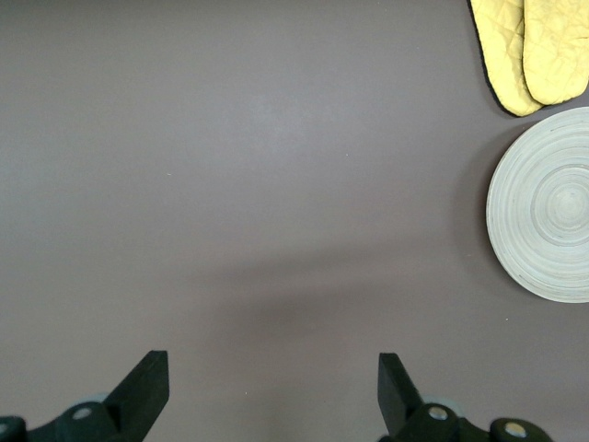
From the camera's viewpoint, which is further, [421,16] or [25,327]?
[25,327]

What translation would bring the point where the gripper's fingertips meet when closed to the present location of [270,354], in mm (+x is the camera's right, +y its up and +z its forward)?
(-35, -154, 432)

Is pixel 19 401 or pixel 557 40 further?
pixel 19 401

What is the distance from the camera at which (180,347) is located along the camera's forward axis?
593 mm

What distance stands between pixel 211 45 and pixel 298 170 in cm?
22.8

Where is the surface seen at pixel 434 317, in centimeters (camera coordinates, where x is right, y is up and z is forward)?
(22.9, -15.4, 59.3)

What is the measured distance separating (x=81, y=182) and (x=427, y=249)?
0.56m

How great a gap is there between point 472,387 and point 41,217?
30.28 inches

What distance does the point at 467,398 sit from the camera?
613mm

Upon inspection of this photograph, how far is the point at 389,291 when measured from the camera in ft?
1.92

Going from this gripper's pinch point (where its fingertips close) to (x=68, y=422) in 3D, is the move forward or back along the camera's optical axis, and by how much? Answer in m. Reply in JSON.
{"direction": "back", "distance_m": 0.064}

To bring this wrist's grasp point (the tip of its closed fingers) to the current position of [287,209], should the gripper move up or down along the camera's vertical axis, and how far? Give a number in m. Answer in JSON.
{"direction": "up", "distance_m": 0.087}

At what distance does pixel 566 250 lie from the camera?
572 mm

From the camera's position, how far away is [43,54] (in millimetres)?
532

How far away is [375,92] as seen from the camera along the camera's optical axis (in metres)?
0.54

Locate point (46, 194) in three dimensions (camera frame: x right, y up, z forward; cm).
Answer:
(-39.7, 4.8, 55.9)

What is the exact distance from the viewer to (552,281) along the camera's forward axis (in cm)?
57.3

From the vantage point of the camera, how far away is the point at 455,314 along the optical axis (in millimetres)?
593

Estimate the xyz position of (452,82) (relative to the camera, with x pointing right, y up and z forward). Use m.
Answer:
(0.237, 0.219, 0.543)

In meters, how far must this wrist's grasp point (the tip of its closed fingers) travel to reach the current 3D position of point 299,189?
0.41

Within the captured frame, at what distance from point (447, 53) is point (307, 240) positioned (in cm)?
35.6

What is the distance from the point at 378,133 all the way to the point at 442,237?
19.6cm

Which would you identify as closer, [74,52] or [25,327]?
[74,52]

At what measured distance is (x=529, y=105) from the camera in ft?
1.76
